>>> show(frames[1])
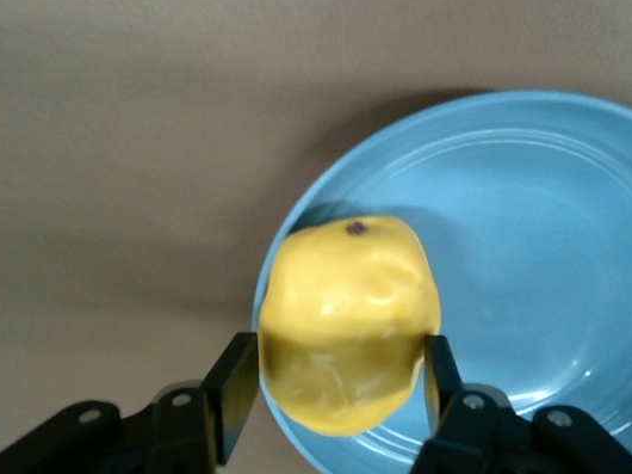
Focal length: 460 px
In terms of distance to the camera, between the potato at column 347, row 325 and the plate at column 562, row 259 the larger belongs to the plate.
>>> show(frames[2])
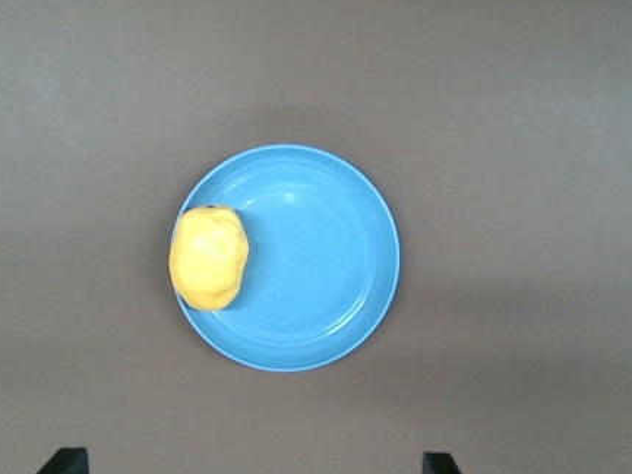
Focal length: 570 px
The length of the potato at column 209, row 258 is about 8.7 cm.
